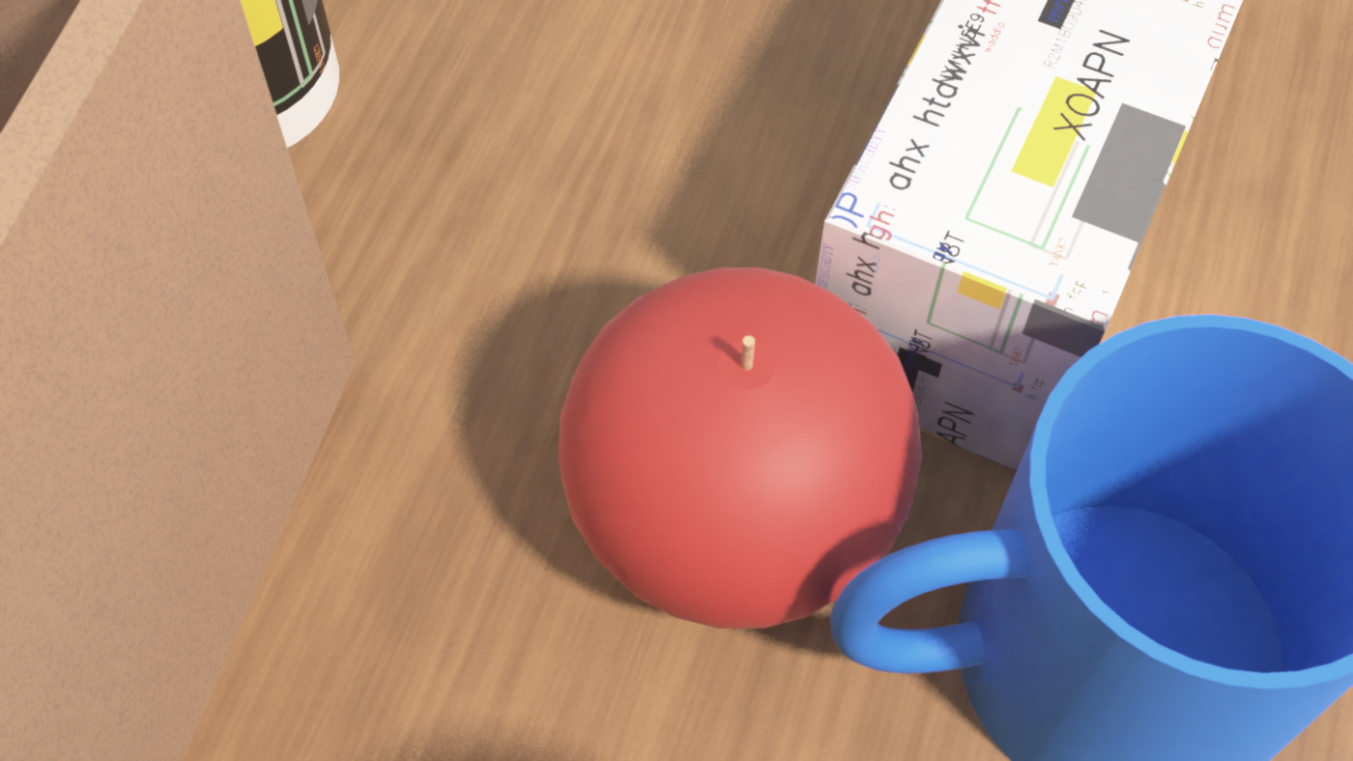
[request] The box at x=1015, y=196 to the mug at x=1168, y=538, how far? Tell me briefly.
[reply] Roughly 10.1 cm in a straight line.
[request] The surface at x=91, y=499 to the surface at x=748, y=330, how far? Tell me briefly.
[reply] Roughly 13.8 cm in a straight line.
[request] The surface at x=1199, y=170 to the surface at x=178, y=95, how far? Tell me briefly.
[reply] Roughly 29.6 cm in a straight line.
[request] The surface at x=605, y=542 to the surface at x=1046, y=213, how far? Tell me briefly.
[reply] Roughly 12.4 cm in a straight line.
[request] How far away from the viewer does the mug at x=1168, y=538 sit? Tell me briefly.
[reply] Estimated at 42.2 cm.
